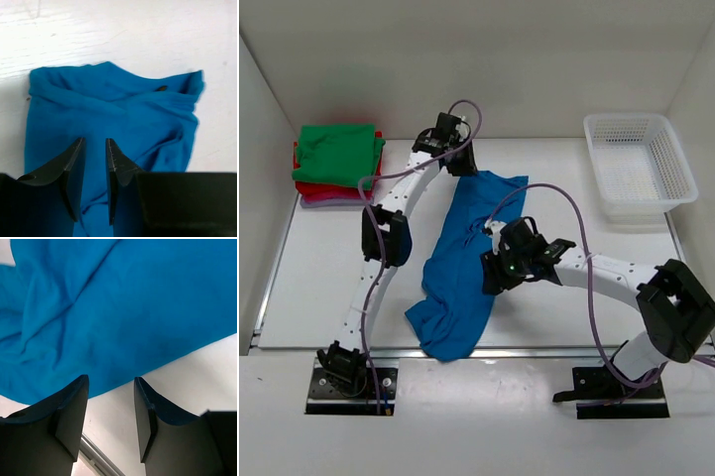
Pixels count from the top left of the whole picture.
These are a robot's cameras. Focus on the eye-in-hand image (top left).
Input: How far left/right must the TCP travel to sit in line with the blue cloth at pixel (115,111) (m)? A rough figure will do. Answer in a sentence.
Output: Seen from the wrist camera, the blue cloth at pixel (115,111) is offset from the fingertips by 0.02 m to the right.
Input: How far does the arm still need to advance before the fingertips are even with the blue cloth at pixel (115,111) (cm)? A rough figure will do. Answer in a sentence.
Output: The blue cloth at pixel (115,111) lies ahead of the gripper tips, along the gripper axis, by 5 cm.
